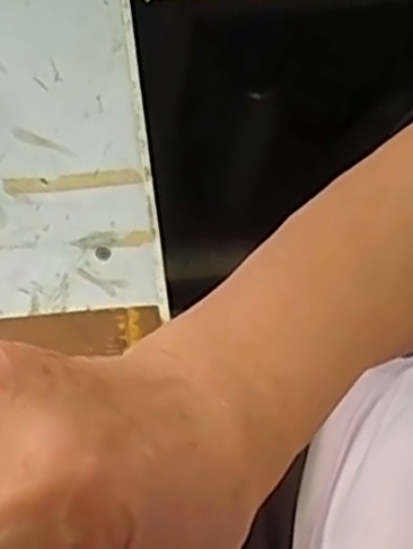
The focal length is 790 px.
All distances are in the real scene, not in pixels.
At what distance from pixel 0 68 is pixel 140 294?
163 millimetres

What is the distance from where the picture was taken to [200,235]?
103.2cm

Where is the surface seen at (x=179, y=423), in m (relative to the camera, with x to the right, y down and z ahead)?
(-0.006, 0.031, 0.163)

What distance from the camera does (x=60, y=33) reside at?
18.52 inches

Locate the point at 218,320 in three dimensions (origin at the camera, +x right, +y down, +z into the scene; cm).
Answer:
(0.3, 1.2, 21.0)

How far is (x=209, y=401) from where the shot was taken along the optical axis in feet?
0.586

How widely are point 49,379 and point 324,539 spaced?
26.8cm

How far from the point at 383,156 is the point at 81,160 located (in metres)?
0.203

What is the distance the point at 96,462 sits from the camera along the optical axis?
123 mm

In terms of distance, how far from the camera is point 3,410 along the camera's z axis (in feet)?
0.416

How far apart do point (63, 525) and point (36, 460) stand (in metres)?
0.011

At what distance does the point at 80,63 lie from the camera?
46.6 centimetres

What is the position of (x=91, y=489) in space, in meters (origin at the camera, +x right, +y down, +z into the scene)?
(-0.018, 0.033, 0.120)

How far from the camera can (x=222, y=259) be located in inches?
41.78

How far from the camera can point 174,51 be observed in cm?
81.5

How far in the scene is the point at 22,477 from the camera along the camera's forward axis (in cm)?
11.7

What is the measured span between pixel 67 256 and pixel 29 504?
1.019 ft
